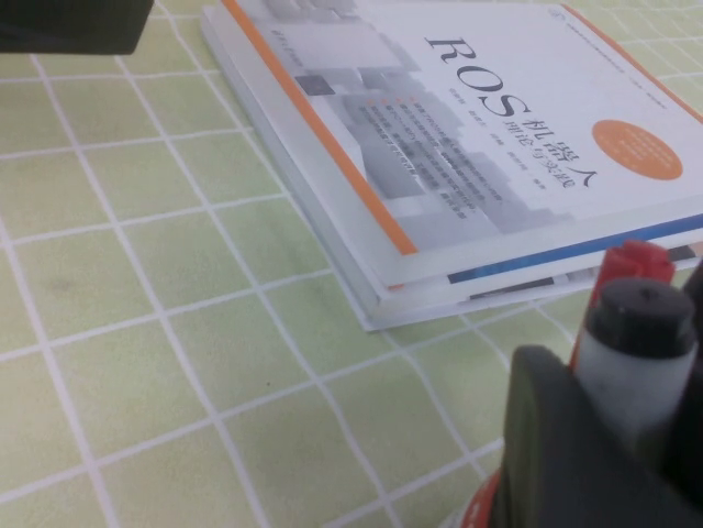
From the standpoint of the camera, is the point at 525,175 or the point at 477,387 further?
the point at 525,175

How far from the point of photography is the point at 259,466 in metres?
0.214

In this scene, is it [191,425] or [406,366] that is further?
[406,366]

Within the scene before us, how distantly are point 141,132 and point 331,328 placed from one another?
13.3cm

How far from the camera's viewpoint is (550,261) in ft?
0.986

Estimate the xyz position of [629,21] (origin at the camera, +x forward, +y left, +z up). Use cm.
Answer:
(57.8, -24.8, 21.6)

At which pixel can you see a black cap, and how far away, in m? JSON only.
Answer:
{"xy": [636, 352], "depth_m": 0.092}

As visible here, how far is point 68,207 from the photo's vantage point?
26.7 centimetres

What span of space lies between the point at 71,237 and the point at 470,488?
0.571ft

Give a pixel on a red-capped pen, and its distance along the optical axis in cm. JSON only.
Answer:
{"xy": [638, 261], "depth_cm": 11.4}

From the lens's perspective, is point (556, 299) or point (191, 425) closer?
point (191, 425)

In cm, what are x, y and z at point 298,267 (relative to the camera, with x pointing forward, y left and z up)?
(27.7, 1.9, 0.2)

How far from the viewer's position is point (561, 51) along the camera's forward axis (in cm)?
41.1

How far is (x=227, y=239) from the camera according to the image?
27.8 cm

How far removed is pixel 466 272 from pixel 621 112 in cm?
17.2

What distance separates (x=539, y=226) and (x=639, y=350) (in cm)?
20.0

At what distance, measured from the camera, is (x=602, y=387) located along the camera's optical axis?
0.314 ft

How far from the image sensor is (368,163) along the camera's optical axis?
0.928 ft

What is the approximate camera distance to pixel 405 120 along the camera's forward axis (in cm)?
31.1
